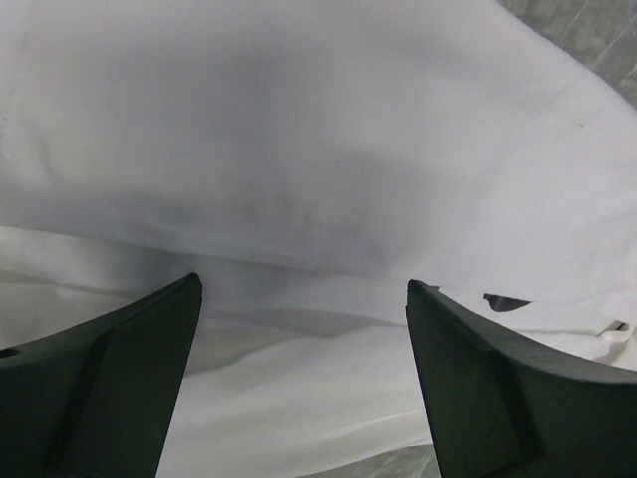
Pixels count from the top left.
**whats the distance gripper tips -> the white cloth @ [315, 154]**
about 51 mm

